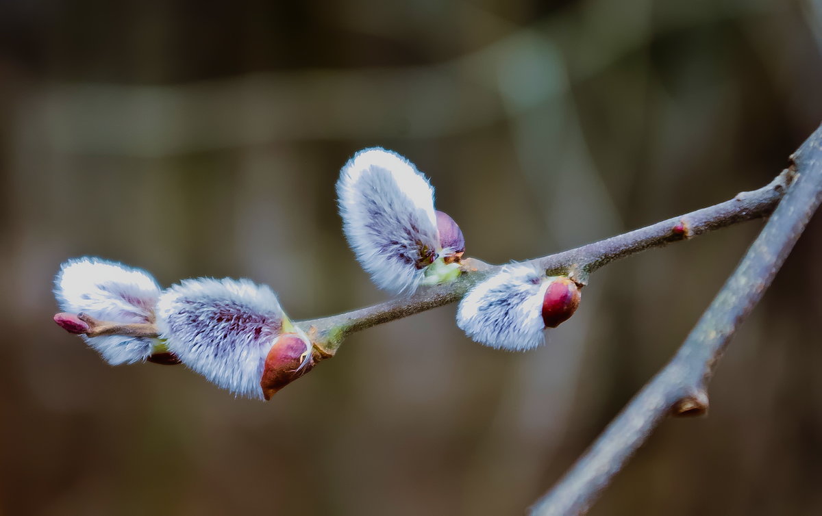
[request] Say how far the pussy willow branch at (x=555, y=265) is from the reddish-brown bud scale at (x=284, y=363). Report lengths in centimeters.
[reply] 3.4 centimeters
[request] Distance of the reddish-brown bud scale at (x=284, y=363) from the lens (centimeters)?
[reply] 7.6 centimeters
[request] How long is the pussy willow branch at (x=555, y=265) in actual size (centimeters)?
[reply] 8.3 centimeters
